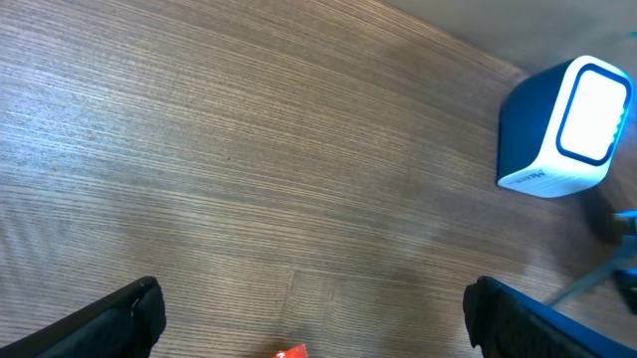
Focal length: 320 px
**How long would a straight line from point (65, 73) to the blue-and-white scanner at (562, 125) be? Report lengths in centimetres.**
Around 41.0 cm

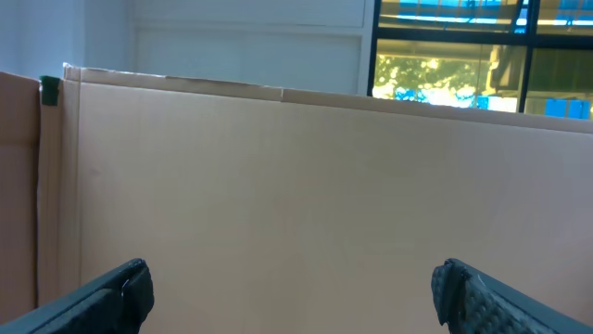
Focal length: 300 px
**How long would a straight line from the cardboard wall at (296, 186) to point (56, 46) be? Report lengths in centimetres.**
Around 292.6 cm

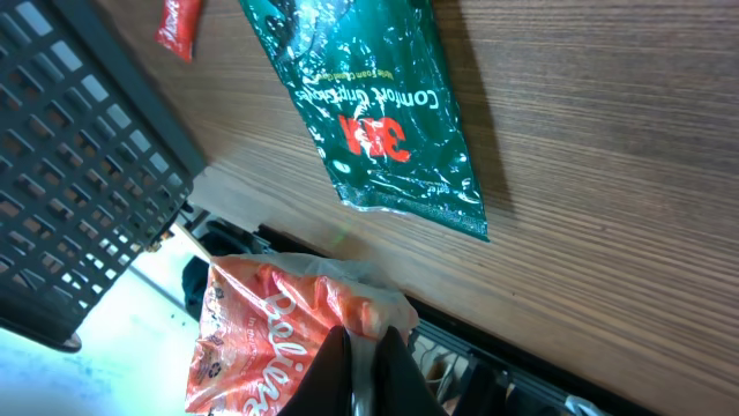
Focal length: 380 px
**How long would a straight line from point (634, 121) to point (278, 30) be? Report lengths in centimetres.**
Around 18.3 cm

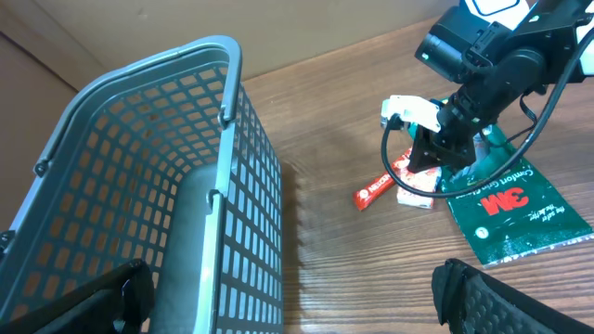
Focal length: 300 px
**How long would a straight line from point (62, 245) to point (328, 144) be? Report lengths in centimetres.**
Around 45.7 cm

